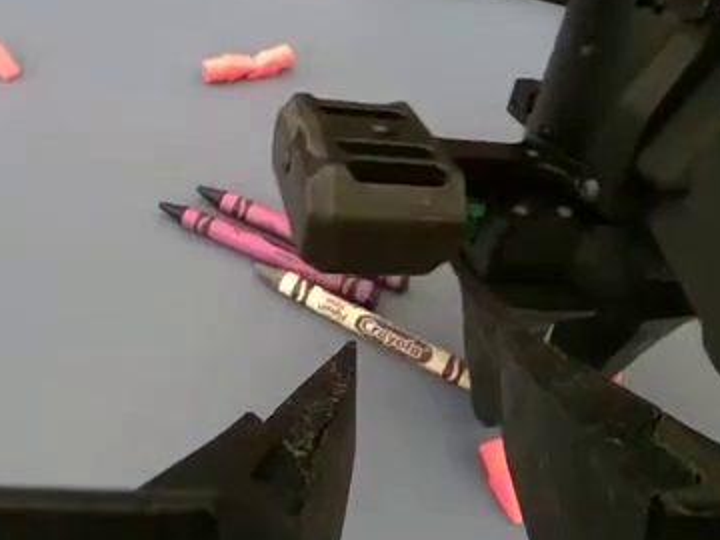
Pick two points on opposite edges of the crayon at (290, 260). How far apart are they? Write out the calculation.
True size ≈ 9.1 cm
Edges: (161, 206), (379, 298)
Size in pixels = √((379 - 161)² + (298 - 206)²) = 237 px
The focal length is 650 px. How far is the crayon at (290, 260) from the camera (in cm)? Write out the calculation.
Distance = focal length · true size / size in pixels = 650 · 9.1 / 237 = 25.0 cm
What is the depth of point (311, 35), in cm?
35.0
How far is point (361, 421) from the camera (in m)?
0.212
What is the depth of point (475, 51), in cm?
36.6
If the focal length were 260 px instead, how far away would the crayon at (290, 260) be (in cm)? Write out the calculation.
Distance = focal length · true size / size in pixels = 260 · 9.1 / 237 = 10.0 cm
